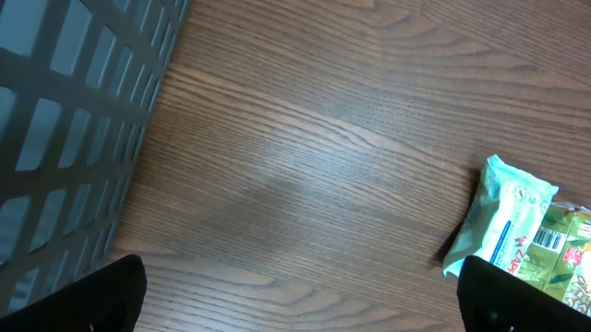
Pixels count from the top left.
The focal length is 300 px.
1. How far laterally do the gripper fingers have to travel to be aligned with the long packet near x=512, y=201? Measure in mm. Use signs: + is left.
-198
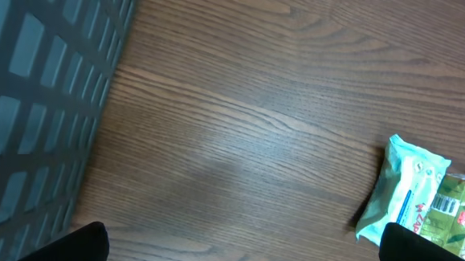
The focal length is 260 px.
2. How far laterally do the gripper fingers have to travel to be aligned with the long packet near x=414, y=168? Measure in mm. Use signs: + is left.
-190
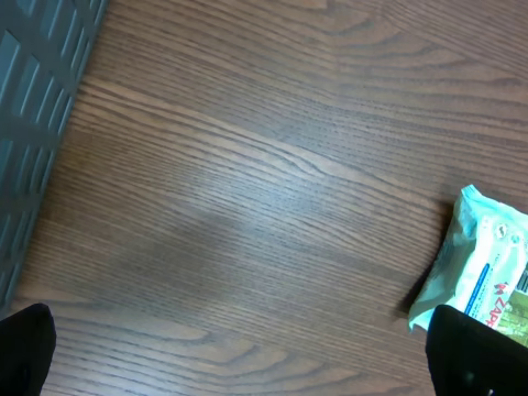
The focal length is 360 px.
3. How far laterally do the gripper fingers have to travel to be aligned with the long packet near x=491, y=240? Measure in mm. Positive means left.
-198
